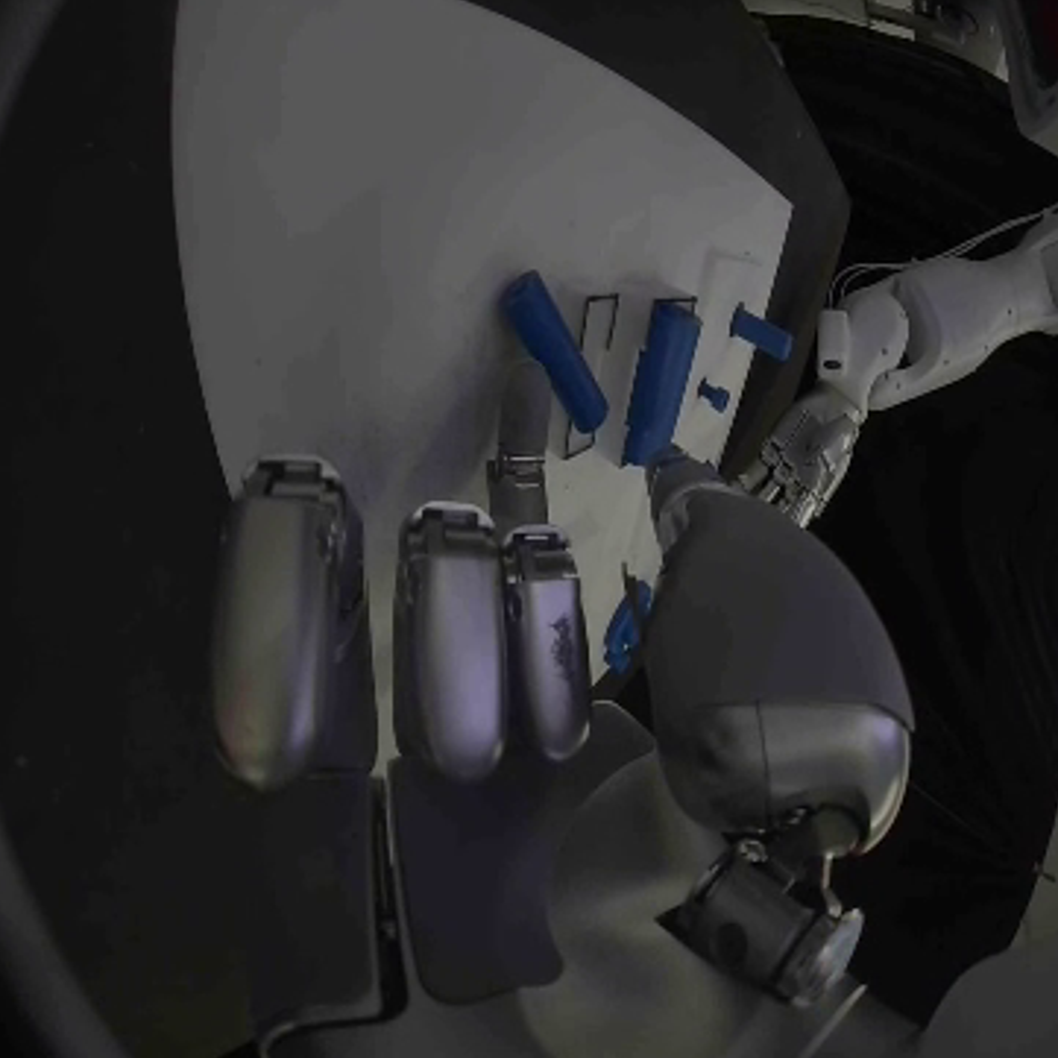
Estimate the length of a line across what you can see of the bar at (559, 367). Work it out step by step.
Physical size ≈ 5.4 cm
Endpoints: (514, 282), (593, 429)
Size in the image = √((593 - 514)² + (429 - 282)²) = 167 px
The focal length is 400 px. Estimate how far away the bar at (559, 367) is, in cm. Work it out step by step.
Distance = focal length · physical size / size in the image = 400 · 5.4 / 167 = 12.9 cm
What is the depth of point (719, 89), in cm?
16.3
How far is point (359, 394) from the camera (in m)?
0.10
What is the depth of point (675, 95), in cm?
14.2
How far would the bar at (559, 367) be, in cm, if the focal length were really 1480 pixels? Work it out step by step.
Distance = focal length · physical size / size in the image = 1480 · 5.4 / 167 = 47.9 cm
